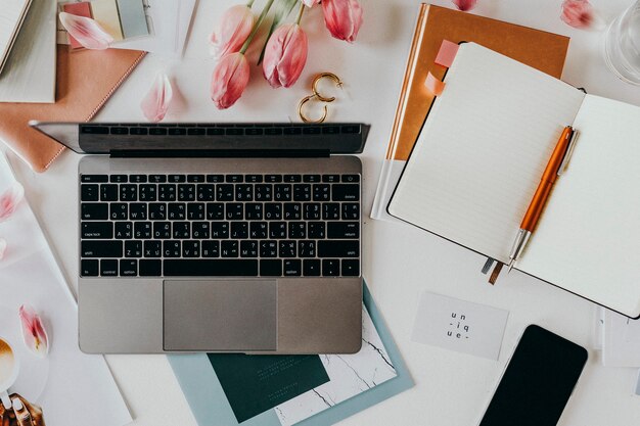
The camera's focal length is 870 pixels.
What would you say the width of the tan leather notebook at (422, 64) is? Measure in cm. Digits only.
14.7
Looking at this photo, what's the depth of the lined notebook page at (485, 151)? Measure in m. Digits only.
0.849
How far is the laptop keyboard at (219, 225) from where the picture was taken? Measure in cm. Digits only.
86.9
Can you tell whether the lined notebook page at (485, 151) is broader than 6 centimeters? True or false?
True
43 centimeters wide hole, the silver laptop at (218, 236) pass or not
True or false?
True
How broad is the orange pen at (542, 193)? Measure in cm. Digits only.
1.3
